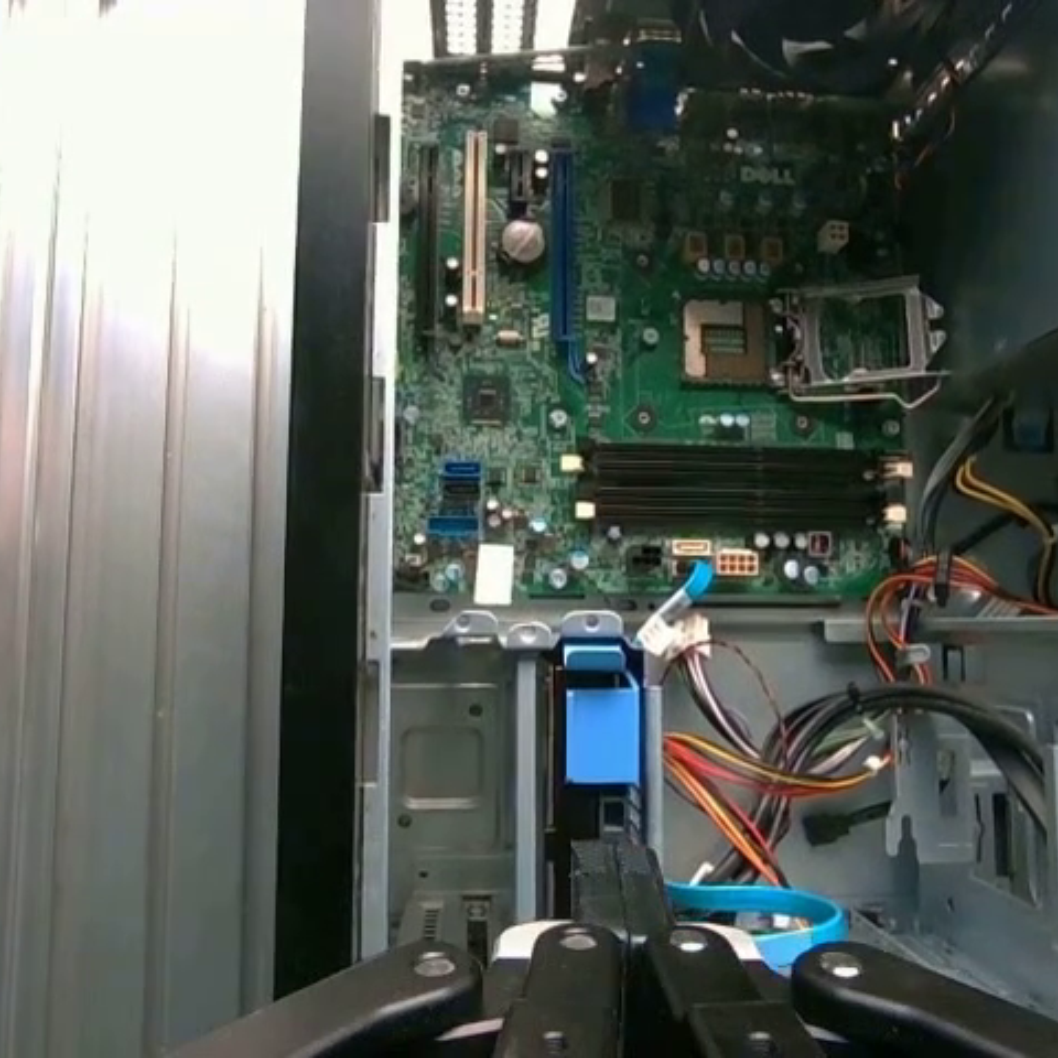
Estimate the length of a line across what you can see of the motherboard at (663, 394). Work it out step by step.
True size ≈ 22.8 cm
Opposite edges: (661, 592), (668, 114)
Apparent size = √((668 - 661)² + (592 - 114)²) = 478 px
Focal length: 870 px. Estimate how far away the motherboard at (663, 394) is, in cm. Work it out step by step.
Distance = focal length × true size / apparent size = 870 × 22.8 / 478 = 41.5 cm
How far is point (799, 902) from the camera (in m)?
0.270
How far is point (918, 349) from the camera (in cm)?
39.1
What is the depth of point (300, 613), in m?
0.222
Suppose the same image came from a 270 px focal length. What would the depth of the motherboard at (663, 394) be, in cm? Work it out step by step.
Distance = focal length × true size / apparent size = 270 × 22.8 / 478 = 12.9 cm
